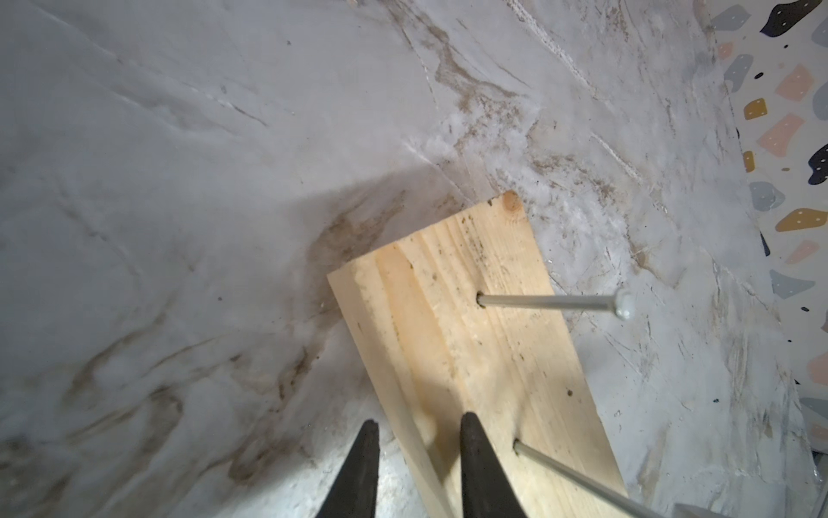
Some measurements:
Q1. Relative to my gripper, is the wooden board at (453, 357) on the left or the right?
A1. Right

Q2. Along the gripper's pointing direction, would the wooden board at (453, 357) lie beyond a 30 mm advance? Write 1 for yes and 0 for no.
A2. 0

